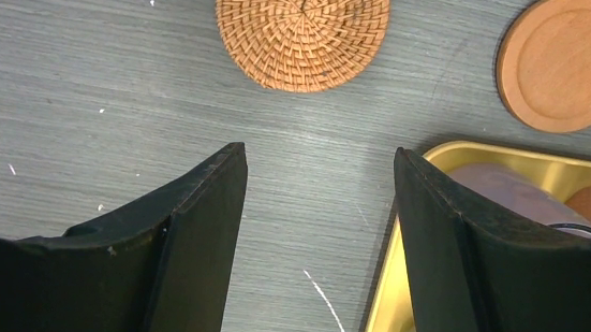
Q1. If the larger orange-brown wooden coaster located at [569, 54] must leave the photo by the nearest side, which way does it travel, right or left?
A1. right

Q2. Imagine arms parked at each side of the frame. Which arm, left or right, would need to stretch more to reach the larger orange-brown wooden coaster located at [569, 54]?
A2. left

